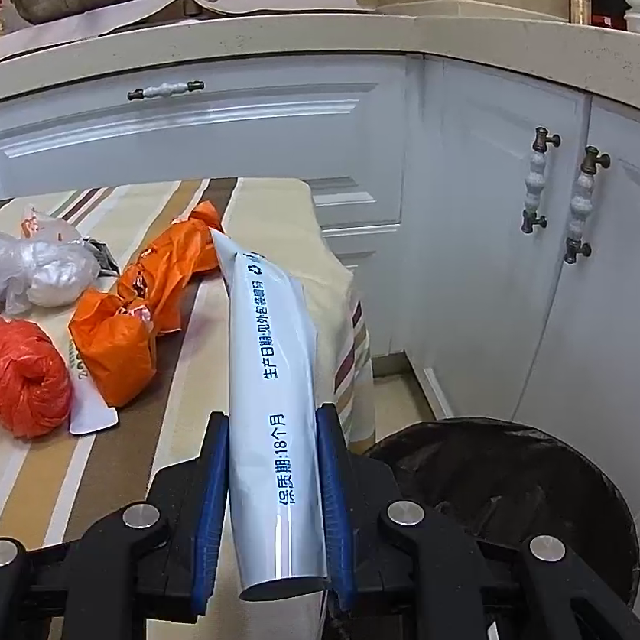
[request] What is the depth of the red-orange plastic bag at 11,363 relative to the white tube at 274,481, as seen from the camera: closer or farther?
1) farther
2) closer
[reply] 1)
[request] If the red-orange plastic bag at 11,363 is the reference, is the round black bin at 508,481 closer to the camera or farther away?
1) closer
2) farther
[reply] 2)
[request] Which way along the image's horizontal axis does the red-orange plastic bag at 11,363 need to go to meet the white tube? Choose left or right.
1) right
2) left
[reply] 1)
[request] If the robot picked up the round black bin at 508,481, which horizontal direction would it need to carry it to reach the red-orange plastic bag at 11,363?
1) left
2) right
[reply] 1)
